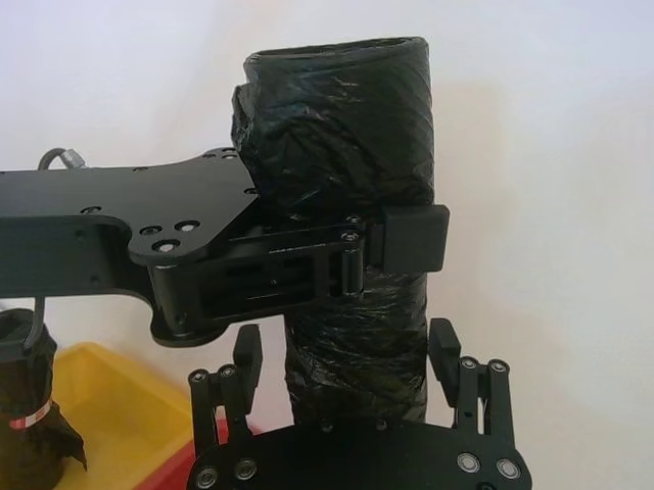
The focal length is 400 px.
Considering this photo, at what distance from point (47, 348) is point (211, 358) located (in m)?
0.125

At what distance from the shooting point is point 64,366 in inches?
15.82

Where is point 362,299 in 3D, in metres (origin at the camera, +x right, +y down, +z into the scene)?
(0.010, 0.017, 0.127)

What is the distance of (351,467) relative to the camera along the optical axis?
9.8 cm

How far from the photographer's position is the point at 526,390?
0.751 ft

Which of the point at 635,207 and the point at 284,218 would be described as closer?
the point at 284,218

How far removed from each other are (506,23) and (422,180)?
0.135 metres

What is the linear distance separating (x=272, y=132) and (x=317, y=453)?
0.083 meters

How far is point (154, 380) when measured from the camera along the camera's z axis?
386 mm

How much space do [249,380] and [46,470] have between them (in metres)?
0.303

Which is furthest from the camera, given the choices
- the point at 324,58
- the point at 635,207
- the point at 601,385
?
the point at 601,385

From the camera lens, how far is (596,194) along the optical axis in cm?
19.1

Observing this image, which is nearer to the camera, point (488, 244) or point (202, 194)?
point (202, 194)

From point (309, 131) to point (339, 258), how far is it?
0.111 ft

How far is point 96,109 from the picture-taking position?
359 mm

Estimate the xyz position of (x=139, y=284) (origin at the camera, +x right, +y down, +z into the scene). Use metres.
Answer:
(-0.051, 0.011, 0.108)

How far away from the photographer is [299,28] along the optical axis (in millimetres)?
246

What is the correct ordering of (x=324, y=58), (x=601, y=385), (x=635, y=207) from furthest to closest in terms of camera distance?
(x=601, y=385), (x=635, y=207), (x=324, y=58)

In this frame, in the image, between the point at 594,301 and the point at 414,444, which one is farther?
the point at 594,301

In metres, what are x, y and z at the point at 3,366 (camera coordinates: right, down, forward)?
(-0.220, 0.083, 0.269)

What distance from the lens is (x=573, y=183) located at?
7.68 inches

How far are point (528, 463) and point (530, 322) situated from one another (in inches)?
3.61

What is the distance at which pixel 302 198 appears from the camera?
0.104m
